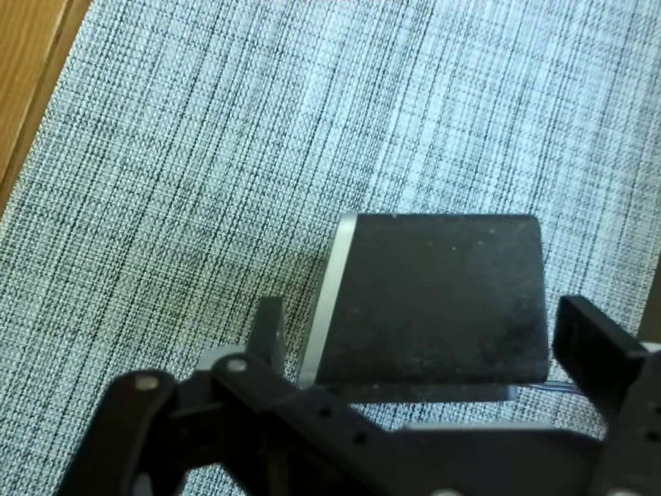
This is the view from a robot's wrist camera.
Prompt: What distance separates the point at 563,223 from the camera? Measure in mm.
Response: 271 mm

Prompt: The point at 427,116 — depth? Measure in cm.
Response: 27.1 cm

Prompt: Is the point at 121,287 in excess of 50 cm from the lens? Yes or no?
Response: No

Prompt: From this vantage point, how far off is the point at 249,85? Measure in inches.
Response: 10.5 in

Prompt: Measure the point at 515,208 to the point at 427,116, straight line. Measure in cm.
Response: 6.8 cm

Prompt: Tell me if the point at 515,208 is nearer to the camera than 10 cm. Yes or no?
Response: No

